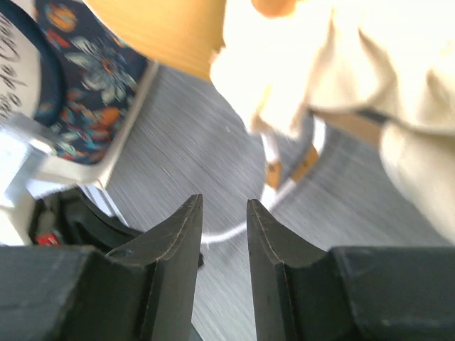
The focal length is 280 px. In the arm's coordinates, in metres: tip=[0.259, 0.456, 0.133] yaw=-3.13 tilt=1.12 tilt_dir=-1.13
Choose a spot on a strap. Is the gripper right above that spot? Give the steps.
Strap: at (11, 12)
Where the gripper would land: (314, 200)
Gap right in the picture ~ -0.193 m
Gap up in the picture ~ 0.162 m
Picture right, in the arm's axes = (cos(yaw), sin(yaw)) = (cos(-3.13), sin(-3.13)) = (-1.000, -0.012)
Picture up, in the arm's axes = (-sin(yaw), cos(yaw)) = (0.012, -1.000)
Move = gap right * picture right + gap up * picture up = -0.193 * (-1.000, -0.012) + 0.162 * (0.012, -1.000) = (0.195, -0.160) m
Goal = tip + move = (0.259, 0.456) + (0.195, -0.160) = (0.454, 0.296) m
Distance to move = sqrt(0.195**2 + (-0.160)**2) = 0.252 m
Lined up (within 0.02 m)? 0.252 >= 0.02, so no
